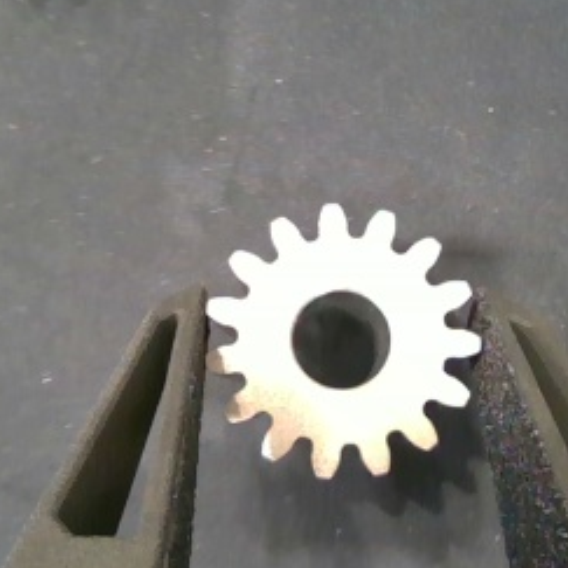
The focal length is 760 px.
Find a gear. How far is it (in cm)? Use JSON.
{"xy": [344, 288], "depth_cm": 11.7}
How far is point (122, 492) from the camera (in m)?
0.092
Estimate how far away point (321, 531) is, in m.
0.158
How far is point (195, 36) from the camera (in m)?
0.154
